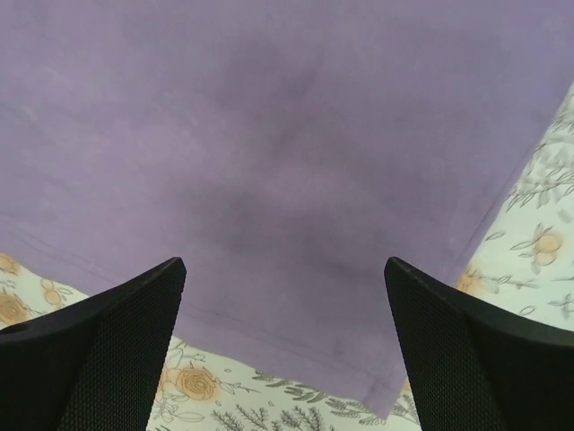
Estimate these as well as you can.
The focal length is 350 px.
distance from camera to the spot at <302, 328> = 0.208 m
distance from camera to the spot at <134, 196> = 0.204 m
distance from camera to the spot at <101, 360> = 0.083 m
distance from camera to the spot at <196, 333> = 0.224 m
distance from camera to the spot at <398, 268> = 0.132 m
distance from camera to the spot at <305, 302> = 0.202 m
